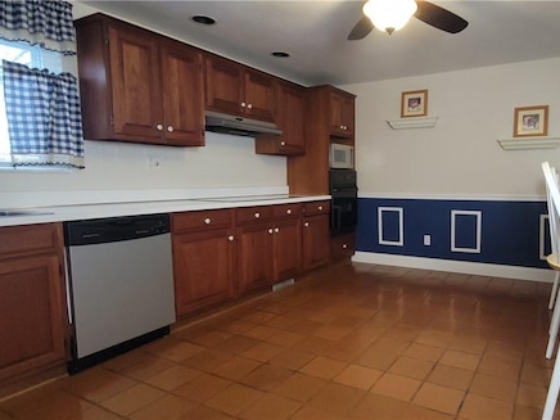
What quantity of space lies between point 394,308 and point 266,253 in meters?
1.15

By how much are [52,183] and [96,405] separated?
140 centimetres

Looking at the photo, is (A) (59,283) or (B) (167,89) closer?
(A) (59,283)

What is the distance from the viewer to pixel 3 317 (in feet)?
6.31

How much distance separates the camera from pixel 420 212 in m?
4.10

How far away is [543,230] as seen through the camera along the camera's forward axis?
11.0 ft

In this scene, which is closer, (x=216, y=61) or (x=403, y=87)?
(x=216, y=61)

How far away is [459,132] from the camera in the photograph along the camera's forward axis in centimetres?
381

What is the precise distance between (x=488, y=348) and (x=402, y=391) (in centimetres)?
74

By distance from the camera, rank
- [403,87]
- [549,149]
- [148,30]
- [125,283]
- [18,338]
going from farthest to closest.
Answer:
[403,87], [549,149], [148,30], [125,283], [18,338]

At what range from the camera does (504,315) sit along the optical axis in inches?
104

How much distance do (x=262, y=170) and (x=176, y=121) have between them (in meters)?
1.38

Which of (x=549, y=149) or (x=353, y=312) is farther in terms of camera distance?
(x=549, y=149)

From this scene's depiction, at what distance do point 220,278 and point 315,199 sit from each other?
141cm

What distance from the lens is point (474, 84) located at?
12.1ft

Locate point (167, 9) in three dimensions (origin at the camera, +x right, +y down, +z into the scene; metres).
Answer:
(-0.74, -1.34, 2.71)

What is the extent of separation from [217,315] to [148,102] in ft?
5.21

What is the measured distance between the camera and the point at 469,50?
3.18 meters

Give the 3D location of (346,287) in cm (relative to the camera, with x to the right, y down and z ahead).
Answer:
(63, 72, 355)

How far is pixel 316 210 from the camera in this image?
12.9ft

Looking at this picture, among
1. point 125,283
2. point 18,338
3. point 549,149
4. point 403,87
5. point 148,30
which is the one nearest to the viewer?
point 18,338

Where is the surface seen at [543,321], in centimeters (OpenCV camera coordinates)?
(184, 78, 247)

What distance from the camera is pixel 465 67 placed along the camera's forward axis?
3660 millimetres
